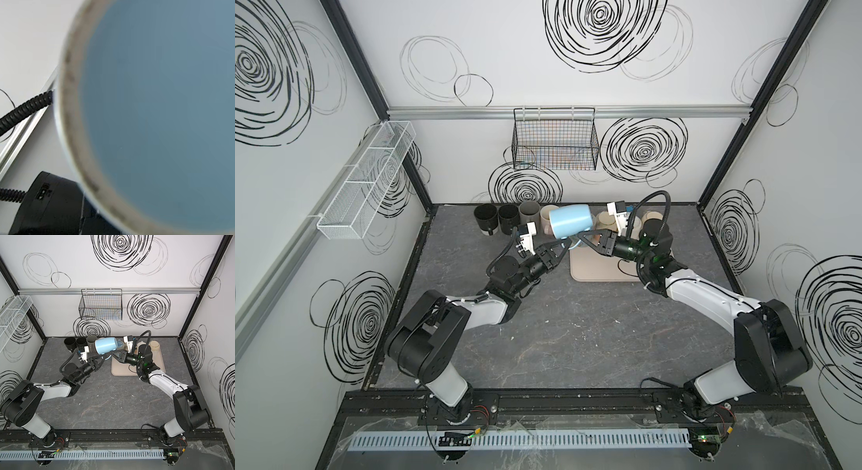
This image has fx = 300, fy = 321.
Q1. What distance separates the spot at (46, 54) from the camera? A rough figure will do.
A1. That's 70 cm.

Q2. What distance separates the spot at (80, 41) from the camera? A rough figure will do.
A2. That's 6 cm.

Q3. What distance separates the spot at (39, 151) from the camera? A rough figure will do.
A3. That's 75 cm.

Q4. What distance separates the spot at (91, 1) from the camera? A rough figure will do.
A4. That's 6 cm.

Q5. What distance separates the spot at (54, 45) from the camera? A rough figure will do.
A5. That's 69 cm.

Q6. What distance separates the spot at (35, 18) from the camera? A rough figure will do.
A6. That's 68 cm.

Q7. Between the spot at (31, 151) and the spot at (91, 1), what's the distance? A rough figure will do.
A7. The distance is about 71 cm.

